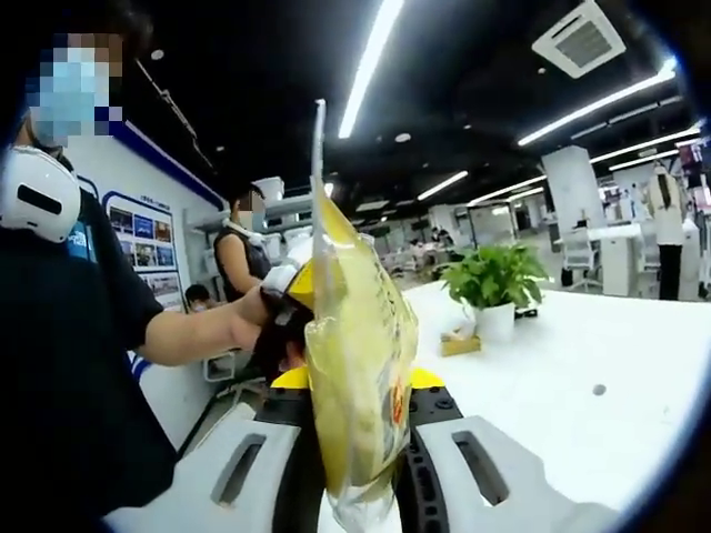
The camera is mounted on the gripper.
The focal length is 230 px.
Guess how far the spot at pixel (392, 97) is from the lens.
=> I'd estimate 2.27 m.
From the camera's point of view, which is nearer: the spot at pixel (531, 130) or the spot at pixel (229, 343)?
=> The spot at pixel (229, 343) is nearer.
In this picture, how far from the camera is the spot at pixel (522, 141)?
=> It's 2.90 m away.
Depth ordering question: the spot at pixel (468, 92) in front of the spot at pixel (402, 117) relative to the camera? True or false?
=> true
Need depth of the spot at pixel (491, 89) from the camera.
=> The camera is 2.01 m from the spot at pixel (491, 89).
